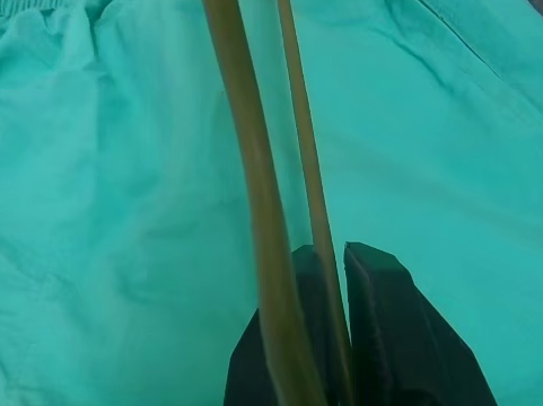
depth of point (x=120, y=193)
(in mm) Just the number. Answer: 174
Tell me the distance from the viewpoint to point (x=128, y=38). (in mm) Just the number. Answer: 203
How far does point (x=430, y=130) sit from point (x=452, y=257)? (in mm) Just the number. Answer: 52
